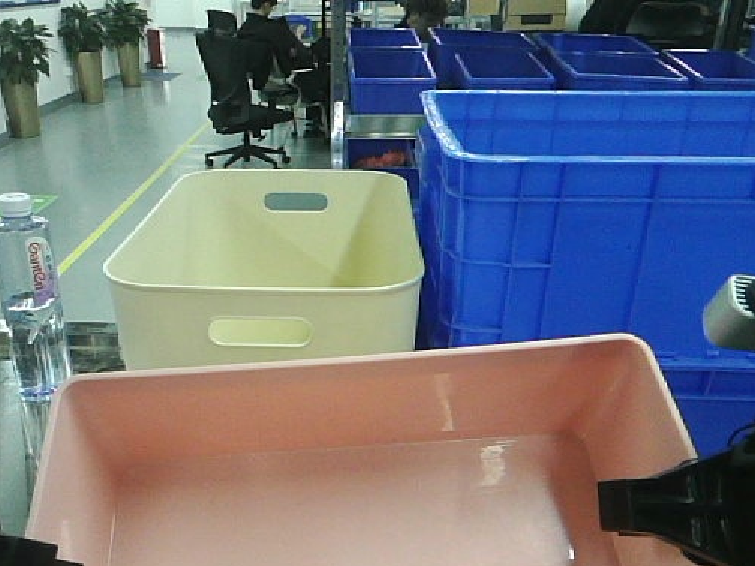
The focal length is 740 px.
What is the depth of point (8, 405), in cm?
85.2
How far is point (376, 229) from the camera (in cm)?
87.1
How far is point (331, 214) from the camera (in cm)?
87.5
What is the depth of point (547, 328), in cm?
56.9
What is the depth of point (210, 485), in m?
0.468
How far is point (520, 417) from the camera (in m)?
0.458
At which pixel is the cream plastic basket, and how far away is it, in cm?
(202, 267), 87.9 cm
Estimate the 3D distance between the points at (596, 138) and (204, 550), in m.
0.623
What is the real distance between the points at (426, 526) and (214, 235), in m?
0.536
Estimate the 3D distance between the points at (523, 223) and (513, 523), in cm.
21.9
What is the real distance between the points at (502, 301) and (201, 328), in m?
0.229
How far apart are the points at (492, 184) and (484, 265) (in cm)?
6.0
